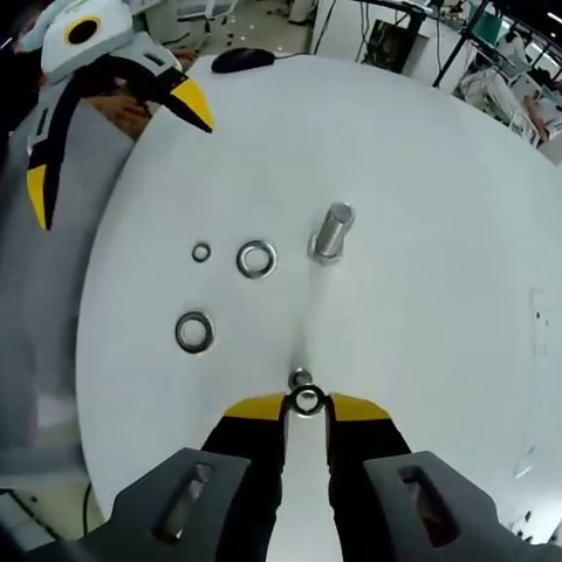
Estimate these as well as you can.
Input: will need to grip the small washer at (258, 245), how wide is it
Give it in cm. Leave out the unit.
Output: 3.4
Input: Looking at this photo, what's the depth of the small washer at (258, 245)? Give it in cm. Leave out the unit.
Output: 21.6
